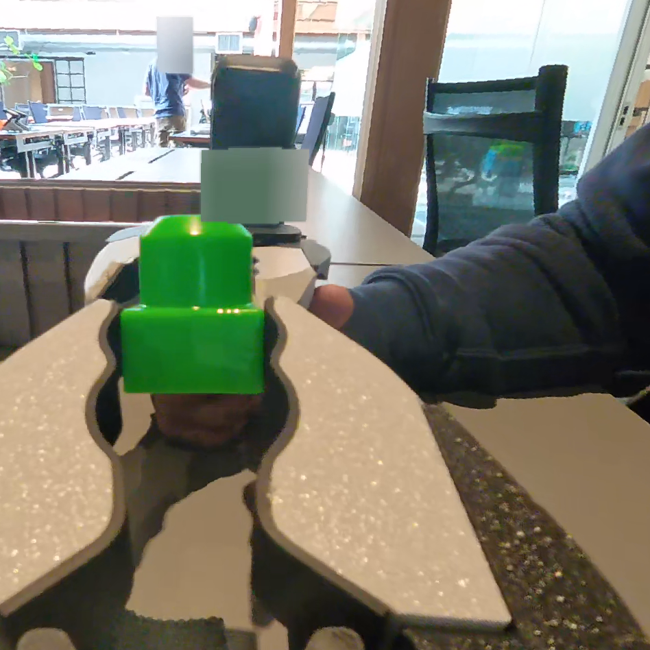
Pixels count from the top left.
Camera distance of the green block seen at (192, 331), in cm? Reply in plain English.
From the viewpoint of this photo, the green block seen at (192, 331) is 11.6 centimeters away.
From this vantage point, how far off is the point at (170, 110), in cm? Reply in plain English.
The distance between the lens and the point at (170, 110) is 466.6 centimeters.
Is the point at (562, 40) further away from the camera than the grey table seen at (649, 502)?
yep
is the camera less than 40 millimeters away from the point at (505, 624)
nope
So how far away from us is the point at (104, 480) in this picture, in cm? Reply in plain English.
The range from the camera to the point at (104, 480) is 7.2 centimeters.
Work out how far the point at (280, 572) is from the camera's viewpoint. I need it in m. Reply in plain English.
Seen from the camera, the point at (280, 572) lies at a depth of 0.070 meters.
